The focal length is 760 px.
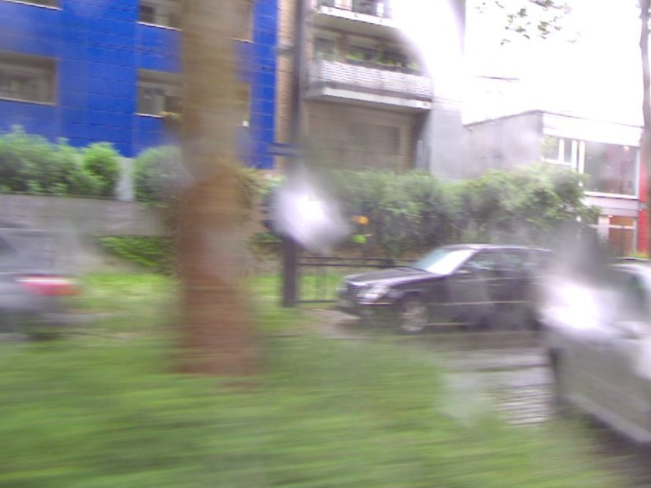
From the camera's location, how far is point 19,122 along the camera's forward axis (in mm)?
21260

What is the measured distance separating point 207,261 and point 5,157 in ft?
60.4

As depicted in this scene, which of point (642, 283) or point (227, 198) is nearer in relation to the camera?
point (227, 198)

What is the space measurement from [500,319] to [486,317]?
24 cm

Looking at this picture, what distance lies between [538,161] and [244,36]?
27.6 meters

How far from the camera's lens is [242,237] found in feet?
14.9

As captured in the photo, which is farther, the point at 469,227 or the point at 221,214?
the point at 469,227

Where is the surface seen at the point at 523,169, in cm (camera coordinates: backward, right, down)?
(-2758, 740, -266)

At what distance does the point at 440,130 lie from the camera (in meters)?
29.4

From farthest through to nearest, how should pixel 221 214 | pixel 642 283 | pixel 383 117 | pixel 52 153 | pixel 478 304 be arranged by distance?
pixel 383 117 → pixel 52 153 → pixel 478 304 → pixel 642 283 → pixel 221 214

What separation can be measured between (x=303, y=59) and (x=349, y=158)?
49.9 ft

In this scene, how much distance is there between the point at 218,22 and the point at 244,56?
236 mm

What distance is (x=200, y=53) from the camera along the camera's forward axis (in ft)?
14.6

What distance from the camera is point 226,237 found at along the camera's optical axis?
4400mm

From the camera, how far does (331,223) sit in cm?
2416

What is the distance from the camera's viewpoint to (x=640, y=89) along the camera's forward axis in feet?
52.8

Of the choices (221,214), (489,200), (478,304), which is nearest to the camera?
(221,214)

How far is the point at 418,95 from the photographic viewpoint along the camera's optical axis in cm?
2922

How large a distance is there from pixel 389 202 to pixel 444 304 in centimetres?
1142

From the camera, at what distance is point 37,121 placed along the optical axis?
21.5m

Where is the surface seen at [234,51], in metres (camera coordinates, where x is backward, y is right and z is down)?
(-4.53, -0.51, -1.08)

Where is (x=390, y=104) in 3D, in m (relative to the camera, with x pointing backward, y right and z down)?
(-30.26, 2.64, -5.36)

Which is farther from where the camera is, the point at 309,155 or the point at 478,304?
the point at 309,155
